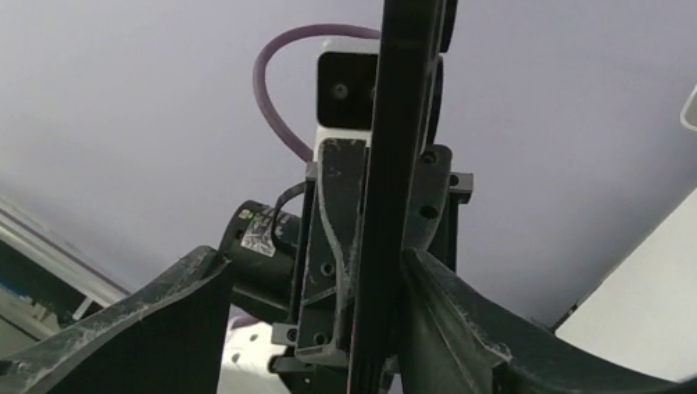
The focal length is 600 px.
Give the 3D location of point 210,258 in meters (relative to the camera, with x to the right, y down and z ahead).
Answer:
(-0.031, 0.014, 0.131)

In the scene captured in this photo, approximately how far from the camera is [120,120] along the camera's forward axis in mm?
718

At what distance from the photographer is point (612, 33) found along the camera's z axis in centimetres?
61.1

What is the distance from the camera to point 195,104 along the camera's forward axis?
69.6 centimetres

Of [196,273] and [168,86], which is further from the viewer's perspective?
[168,86]

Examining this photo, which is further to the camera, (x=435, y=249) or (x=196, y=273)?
(x=435, y=249)

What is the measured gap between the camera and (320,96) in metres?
0.30

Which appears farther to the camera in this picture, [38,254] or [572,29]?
[38,254]

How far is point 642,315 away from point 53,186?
2.288ft

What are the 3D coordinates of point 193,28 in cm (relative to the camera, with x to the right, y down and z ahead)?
(-17.5, -19.0, 66.5)

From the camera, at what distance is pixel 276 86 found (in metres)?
0.68

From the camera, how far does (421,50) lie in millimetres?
86

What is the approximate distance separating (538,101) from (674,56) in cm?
13.6

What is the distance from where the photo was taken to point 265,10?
64.7 cm

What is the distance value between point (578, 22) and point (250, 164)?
15.29 inches

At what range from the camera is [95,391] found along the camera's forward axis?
60mm

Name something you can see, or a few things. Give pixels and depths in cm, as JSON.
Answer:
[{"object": "phone", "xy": [407, 68], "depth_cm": 8.8}]

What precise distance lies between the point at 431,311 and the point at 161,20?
64.3 cm
